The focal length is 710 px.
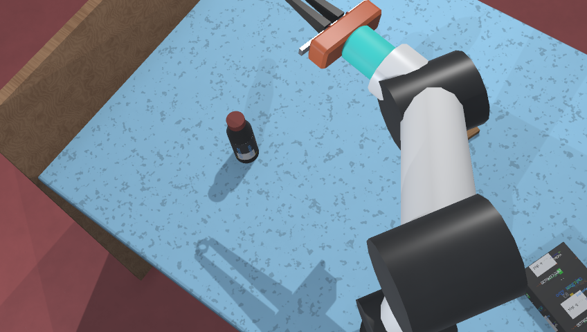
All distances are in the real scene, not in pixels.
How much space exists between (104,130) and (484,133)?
2.216 feet

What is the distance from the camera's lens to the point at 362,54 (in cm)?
86.4

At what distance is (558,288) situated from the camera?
1061 millimetres

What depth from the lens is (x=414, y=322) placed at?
0.570 m

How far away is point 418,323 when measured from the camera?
0.571m

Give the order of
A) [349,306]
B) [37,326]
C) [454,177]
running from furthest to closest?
[37,326] > [349,306] > [454,177]

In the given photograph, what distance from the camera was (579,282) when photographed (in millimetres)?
1062

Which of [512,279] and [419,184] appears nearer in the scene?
[512,279]

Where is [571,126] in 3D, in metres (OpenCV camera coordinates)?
(0.474, -0.068, 1.209)

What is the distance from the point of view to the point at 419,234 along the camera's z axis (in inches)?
23.06

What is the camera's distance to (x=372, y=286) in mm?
1126

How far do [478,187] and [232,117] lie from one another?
0.423 meters

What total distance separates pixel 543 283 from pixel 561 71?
15.88 inches

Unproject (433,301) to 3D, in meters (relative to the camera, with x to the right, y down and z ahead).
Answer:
(0.112, 0.109, 0.565)

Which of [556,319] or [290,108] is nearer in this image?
[556,319]

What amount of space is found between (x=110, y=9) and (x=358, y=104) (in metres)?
0.455

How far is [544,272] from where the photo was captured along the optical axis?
107.3 centimetres

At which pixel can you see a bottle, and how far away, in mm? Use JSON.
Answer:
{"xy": [241, 137], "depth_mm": 1153}
